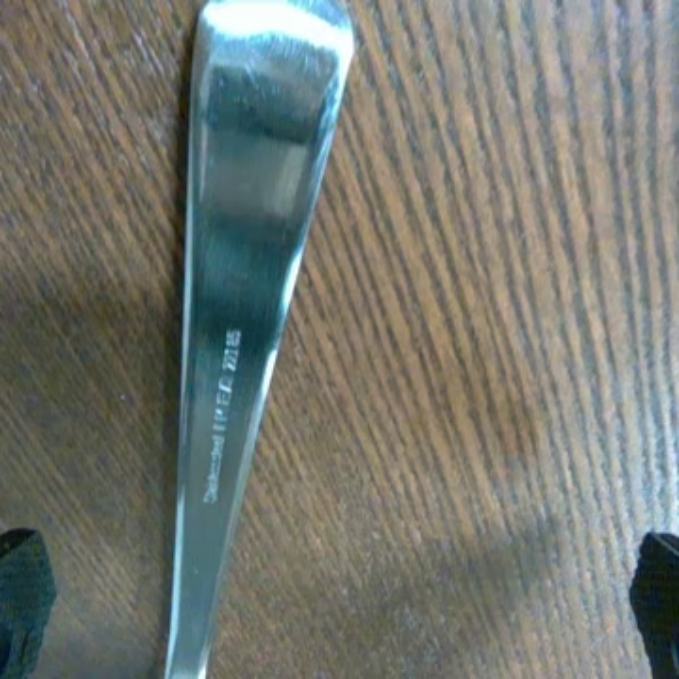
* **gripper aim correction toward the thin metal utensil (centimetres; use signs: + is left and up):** (0.7, 7.3)
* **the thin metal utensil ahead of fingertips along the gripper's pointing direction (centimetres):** 1.3
